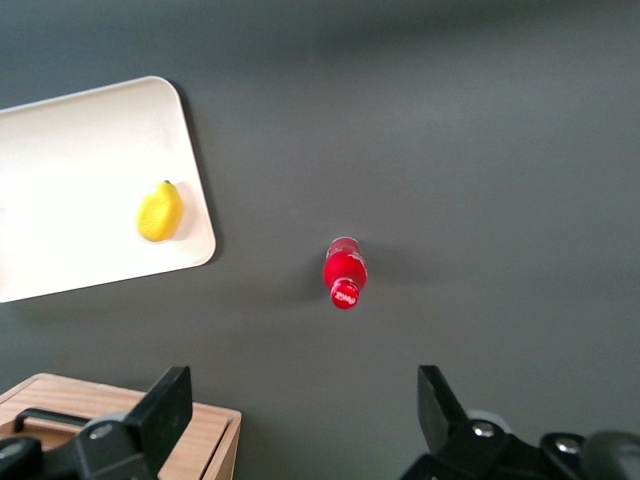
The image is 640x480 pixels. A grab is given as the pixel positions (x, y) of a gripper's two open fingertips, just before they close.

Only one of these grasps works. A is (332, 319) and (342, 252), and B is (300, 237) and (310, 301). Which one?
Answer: A

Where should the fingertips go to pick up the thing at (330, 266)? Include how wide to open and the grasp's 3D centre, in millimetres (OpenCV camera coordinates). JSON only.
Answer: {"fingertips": [[321, 263], [373, 302]], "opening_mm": 67, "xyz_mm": [23, 43, 393]}

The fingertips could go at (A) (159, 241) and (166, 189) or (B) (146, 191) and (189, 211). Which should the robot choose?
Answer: B

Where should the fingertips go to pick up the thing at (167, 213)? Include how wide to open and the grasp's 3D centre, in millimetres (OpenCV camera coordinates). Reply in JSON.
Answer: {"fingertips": [[137, 203], [189, 222]], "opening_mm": 77, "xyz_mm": [-222, -38, 531]}

